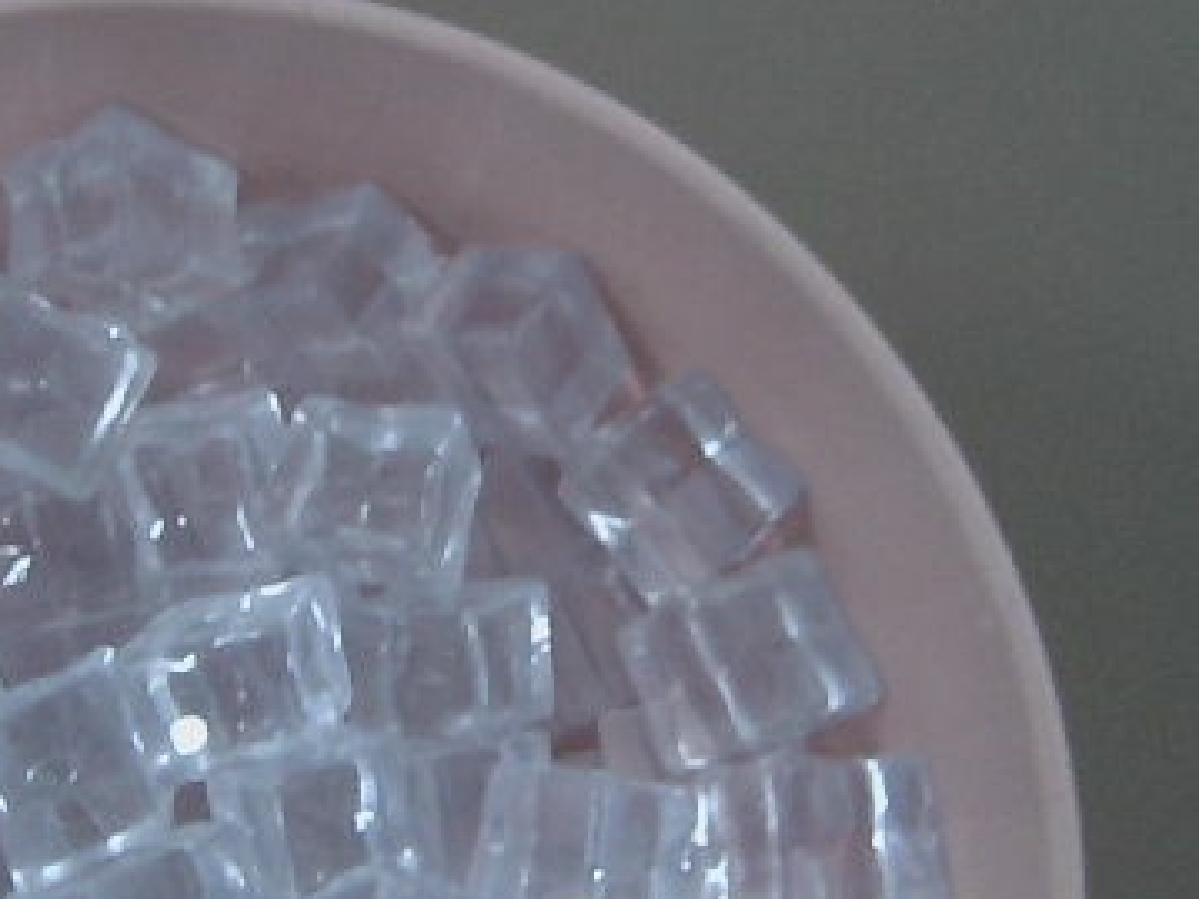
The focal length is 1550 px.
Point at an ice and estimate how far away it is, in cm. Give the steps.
Position in the image: (746, 660)
Edge pixels: (644, 708), (846, 620)
Size in pixels = sqrt((846 - 644)^2 + (708 - 620)^2) = 220 px
True size ≈ 3.3 cm
Depth = focal length * true size / size in pixels = 1550 * 3.3 / 220 = 23.2 cm
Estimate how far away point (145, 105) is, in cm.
23.4
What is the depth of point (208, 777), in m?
0.222
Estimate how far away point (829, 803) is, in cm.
22.8
